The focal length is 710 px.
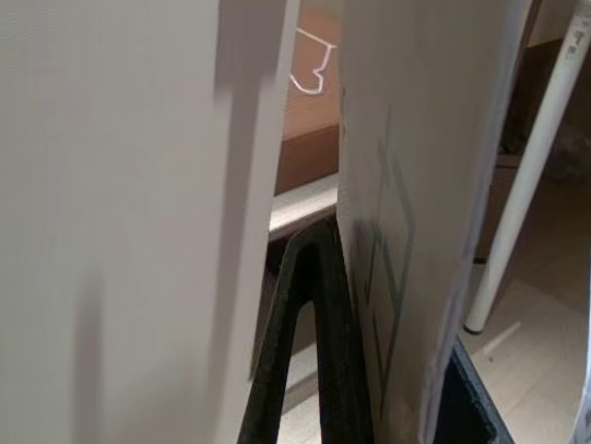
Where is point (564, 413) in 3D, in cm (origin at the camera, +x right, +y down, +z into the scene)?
(49.1, 35.2, 128.8)

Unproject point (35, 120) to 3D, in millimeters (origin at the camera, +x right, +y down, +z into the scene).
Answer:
(-176, -68, 483)

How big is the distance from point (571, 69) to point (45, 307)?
2.948 feet

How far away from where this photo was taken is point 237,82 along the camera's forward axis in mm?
622

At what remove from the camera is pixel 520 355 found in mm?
1394

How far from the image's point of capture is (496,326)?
1.447 metres

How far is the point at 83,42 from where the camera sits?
0.486 meters

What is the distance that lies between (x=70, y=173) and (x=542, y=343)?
1.153 meters

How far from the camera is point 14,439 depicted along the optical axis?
0.596m

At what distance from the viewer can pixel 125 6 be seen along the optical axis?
0.499 m

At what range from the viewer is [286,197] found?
1012 millimetres

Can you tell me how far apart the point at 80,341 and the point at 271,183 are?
0.245 m

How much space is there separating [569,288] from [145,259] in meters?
1.210

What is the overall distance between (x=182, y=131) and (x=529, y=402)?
3.147ft

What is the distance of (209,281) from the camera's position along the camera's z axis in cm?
72.5

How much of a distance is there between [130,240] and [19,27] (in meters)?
0.215

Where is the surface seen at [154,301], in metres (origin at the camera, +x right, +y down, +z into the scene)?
(-0.134, 0.076, 0.670)

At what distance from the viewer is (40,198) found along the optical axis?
515 millimetres
